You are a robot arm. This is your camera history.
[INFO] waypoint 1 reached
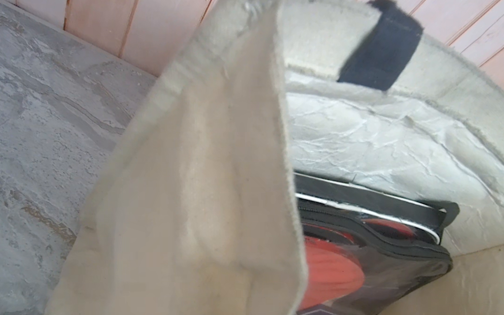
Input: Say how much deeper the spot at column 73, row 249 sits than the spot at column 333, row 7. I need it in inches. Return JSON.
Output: {"value_in": 5.6}
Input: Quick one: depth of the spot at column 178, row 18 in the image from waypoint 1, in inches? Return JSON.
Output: {"value_in": 15.3}
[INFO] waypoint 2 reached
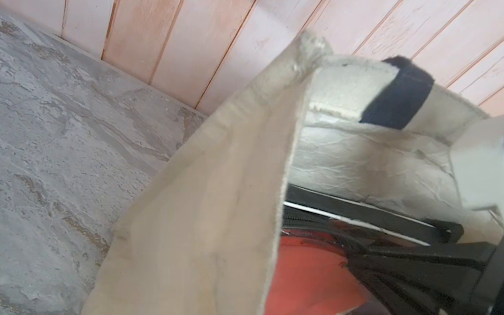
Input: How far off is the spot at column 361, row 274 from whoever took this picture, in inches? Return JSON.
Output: {"value_in": 7.5}
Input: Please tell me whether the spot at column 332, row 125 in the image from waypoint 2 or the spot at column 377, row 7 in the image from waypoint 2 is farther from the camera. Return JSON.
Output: {"value": "spot at column 377, row 7 in the image from waypoint 2"}
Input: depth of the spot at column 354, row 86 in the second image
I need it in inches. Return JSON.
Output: {"value_in": 5.2}
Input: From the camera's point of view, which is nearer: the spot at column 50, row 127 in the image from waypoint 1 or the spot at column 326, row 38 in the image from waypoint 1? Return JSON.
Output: {"value": "spot at column 326, row 38 in the image from waypoint 1"}
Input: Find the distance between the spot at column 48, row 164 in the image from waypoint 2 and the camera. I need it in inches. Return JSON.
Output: {"value_in": 11.8}
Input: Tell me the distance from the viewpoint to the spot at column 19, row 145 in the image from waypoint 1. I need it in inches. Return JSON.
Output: {"value_in": 11.0}
